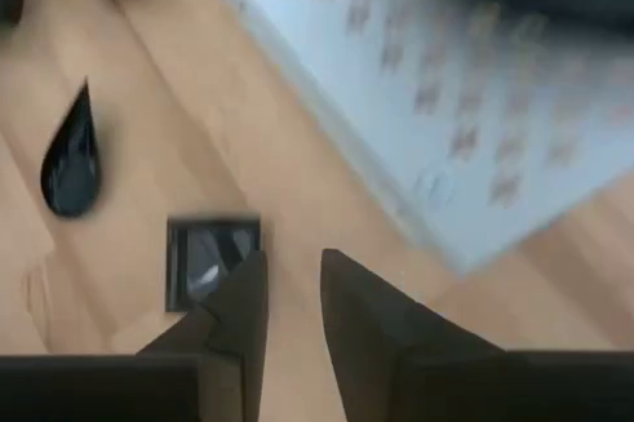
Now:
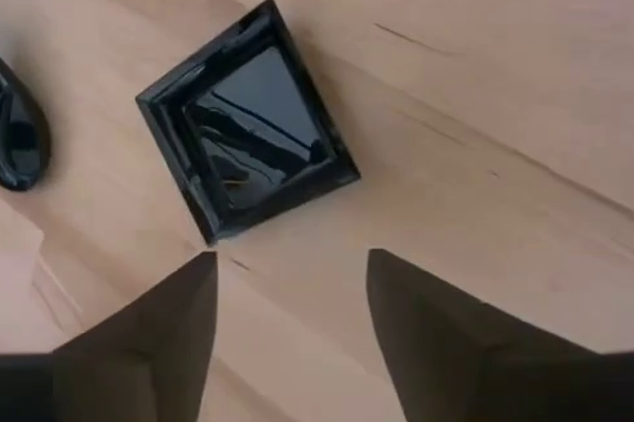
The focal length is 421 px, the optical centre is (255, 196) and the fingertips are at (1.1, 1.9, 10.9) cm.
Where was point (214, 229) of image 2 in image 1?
[171, 303]
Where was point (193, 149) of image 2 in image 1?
[182, 254]
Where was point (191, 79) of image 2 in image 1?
[202, 221]
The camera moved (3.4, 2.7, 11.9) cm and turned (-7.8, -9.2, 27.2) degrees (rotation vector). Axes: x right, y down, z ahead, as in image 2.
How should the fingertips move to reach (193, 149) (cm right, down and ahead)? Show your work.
Match in image 1: (182, 254)
Lens distortion: small
Corrected for the turn = (182, 254) rotated by (7.8, 9.2, -27.2) degrees = (269, 209)
Disparity in x = 269 - 193 = 76 px
Pixels from centre = 269 - 255 = 14 px
Depth = (focal length × move right - pixels from centre × move ahead) / disparity = (421 × 3.4 - 14 × 11.9) / 76 = (1431.4 - 166.6) / 76 = 1264.8 / 76 = 16.6 cm
Right of the camera = (x - centre x) × depth / focal length = (193 - 255) × 16.6 / 421 = -2.4 cm
Down from the camera = (y - centre y) × depth / focal length = (149 - 196) × 16.6 / 421 = -1.9 cm
From the fingertips = (right, down, depth) - fingertips = (-2.4, -1.9, 16.6) - (1.1, 1.9, 10.9) = (-3.5, -3.8, 5.7) cm
If I closed now, would that point be between the fingertips? no
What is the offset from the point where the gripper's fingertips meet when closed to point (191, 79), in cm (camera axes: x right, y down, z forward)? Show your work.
Match in image 1: (202, 221)
Lens distortion: small
Corrected for the turn = (202, 221) rotated by (7.8, 9.2, -27.2) degrees = (271, 171)
Disparity in y = 171 - 79 = 92 px
Pixels from centre = 171 - 196 = -25 px
Depth = (focal length × move down - pixels from centre × move ahead) / disparity = (421 × 2.7 - (-25) × 11.9) / 92 = (1136.7 - (-297.5)) / 92 = 1434.2 / 92 = 15.6 cm
Right of the camera = (x - centre x) × depth / focal length = (191 - 255) × 15.6 / 421 = -2.4 cm
Down from the camera = (y - centre y) × depth / focal length = (79 - 196) × 15.6 / 421 = -4.3 cm
From the fingertips = (right, down, depth) - fingertips = (-2.4, -4.3, 15.6) - (1.1, 1.9, 10.9) = (-3.5, -6.2, 4.7) cm
If I closed now, would that point be between the fingertips? no
